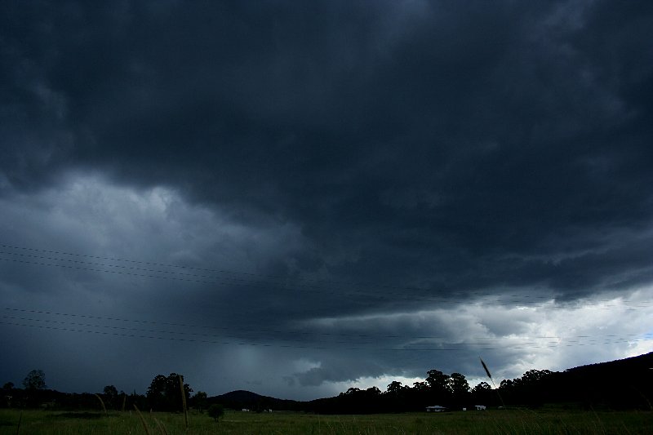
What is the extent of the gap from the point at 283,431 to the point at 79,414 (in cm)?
4258

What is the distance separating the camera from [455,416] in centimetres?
7694

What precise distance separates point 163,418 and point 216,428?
18.0 m

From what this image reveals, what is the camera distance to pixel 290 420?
7106 cm

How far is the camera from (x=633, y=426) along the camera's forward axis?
3070cm

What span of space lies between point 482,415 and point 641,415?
29641 mm

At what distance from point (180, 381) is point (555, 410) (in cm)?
8850

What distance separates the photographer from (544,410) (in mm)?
77188

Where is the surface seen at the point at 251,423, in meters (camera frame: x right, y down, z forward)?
(-11.60, 31.94, 61.47)

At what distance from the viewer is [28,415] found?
59938 millimetres

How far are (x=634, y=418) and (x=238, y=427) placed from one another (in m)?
44.7

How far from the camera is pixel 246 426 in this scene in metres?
44.0

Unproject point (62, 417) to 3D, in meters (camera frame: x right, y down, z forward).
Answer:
(-37.02, 28.03, 55.50)

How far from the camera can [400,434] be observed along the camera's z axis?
354 inches

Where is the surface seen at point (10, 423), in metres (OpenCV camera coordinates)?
(-27.29, 17.75, 34.16)

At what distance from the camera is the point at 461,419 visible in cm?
6275

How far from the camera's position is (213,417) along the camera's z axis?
77.4m

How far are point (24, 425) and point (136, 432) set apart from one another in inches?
761
